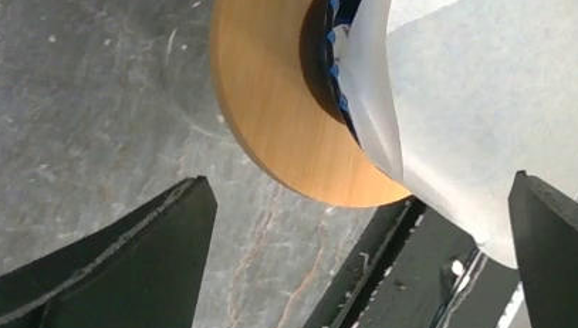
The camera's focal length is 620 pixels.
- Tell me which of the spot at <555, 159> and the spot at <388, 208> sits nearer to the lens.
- the spot at <555, 159>
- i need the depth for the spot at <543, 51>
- approx. 17 centimeters
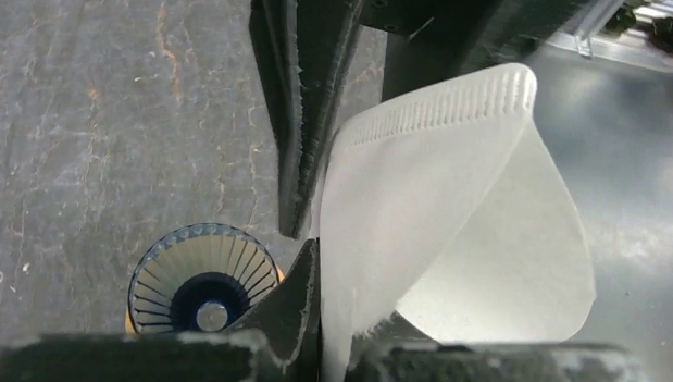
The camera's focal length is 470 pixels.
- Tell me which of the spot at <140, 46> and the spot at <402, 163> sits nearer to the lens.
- the spot at <402, 163>
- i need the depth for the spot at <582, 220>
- approx. 62 centimeters
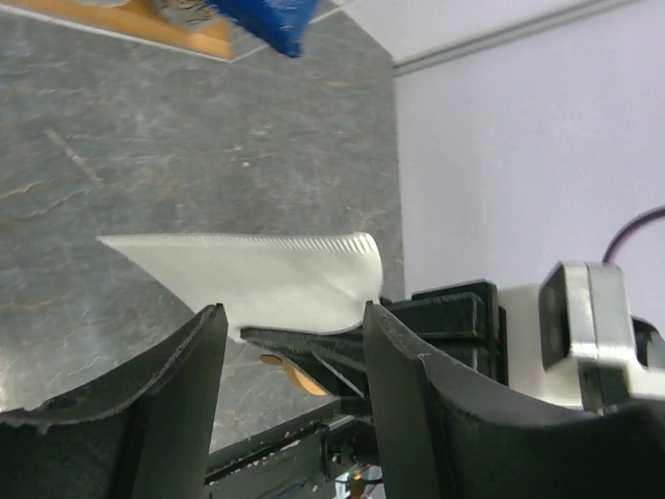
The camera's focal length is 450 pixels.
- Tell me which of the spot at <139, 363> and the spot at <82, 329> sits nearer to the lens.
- the spot at <139, 363>
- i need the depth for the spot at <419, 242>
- approx. 104 centimeters
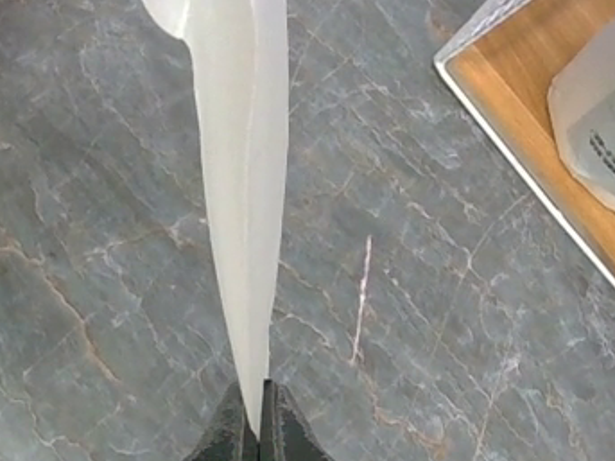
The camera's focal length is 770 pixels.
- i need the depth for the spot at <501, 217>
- approx. 44 centimeters
